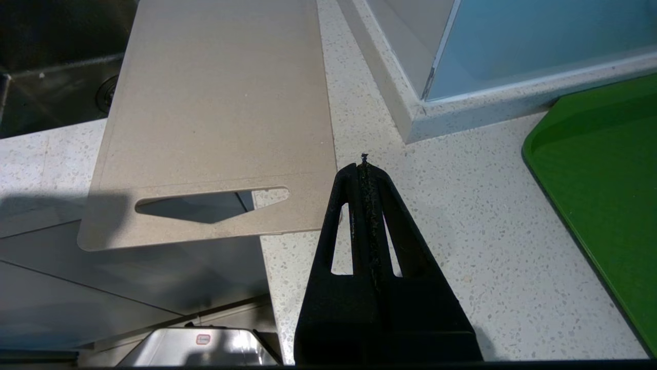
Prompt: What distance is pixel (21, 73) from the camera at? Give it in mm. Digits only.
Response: 683

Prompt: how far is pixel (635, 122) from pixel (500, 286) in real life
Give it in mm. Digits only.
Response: 254

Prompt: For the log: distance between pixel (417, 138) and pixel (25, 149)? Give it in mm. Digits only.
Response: 420

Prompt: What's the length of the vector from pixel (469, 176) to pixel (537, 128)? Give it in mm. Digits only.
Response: 88

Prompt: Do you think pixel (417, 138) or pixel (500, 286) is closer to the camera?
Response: pixel (500, 286)

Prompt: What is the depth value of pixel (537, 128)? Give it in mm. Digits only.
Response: 338

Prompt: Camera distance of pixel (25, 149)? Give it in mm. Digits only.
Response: 355

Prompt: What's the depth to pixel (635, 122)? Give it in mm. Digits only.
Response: 358

